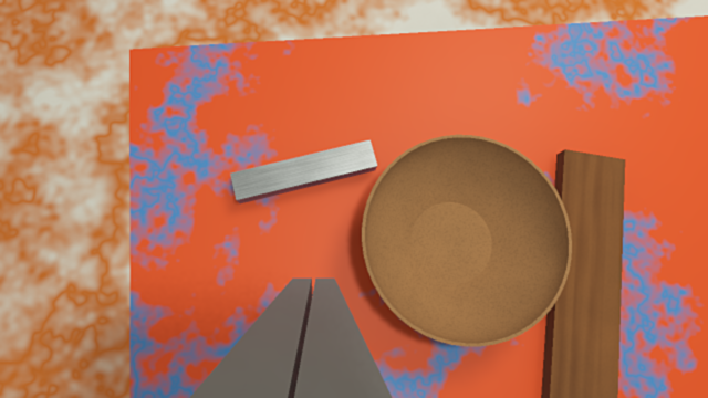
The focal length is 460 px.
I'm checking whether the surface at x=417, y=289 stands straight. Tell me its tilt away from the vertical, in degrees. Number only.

53

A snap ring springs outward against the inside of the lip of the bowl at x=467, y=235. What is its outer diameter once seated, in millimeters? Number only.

99

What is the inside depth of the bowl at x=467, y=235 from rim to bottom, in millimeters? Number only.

30

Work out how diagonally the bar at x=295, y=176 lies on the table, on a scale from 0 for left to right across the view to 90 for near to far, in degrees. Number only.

15

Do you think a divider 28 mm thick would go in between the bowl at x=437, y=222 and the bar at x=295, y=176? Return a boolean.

False

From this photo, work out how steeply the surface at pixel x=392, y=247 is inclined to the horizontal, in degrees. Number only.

38

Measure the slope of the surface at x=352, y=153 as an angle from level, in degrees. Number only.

0

